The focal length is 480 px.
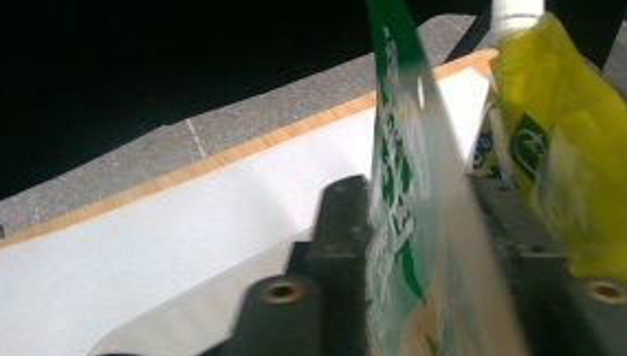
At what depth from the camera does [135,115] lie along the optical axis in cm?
134.1

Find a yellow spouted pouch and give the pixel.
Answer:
(581,176)

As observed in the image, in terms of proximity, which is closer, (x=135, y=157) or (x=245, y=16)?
(x=245, y=16)

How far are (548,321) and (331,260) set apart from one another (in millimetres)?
37

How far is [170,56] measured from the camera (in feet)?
4.114

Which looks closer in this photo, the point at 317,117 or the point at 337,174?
the point at 337,174

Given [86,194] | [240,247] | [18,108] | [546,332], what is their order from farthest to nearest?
[86,194] > [18,108] > [240,247] > [546,332]

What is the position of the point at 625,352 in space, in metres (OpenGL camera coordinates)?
(0.040, -0.022, -0.055)

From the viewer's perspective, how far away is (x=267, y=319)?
68 mm

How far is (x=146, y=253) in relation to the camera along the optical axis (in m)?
0.384

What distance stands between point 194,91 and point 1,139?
46.1 centimetres

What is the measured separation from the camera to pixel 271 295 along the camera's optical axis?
74 millimetres

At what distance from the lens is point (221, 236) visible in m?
0.385

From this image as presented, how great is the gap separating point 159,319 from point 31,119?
3.826 ft

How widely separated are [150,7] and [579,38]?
1.113 m

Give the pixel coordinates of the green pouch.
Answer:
[399,161]

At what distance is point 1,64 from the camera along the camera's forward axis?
3.630 feet

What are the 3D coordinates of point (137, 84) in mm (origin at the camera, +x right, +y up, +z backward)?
(-437, 235, -1272)

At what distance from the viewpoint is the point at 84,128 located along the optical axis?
51.22 inches
